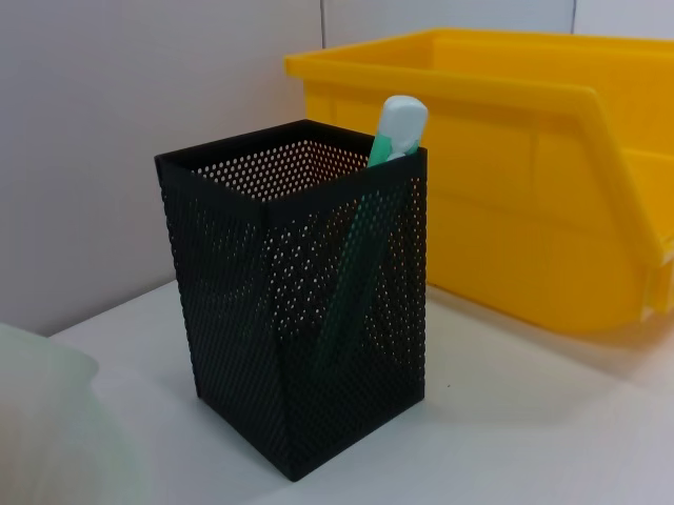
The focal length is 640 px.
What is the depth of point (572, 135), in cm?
25.9
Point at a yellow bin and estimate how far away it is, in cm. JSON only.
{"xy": [549, 139], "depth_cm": 26.8}
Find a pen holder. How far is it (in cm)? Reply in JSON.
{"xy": [298, 244], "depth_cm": 20.1}
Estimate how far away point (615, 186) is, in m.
0.254
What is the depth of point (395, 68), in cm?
31.6
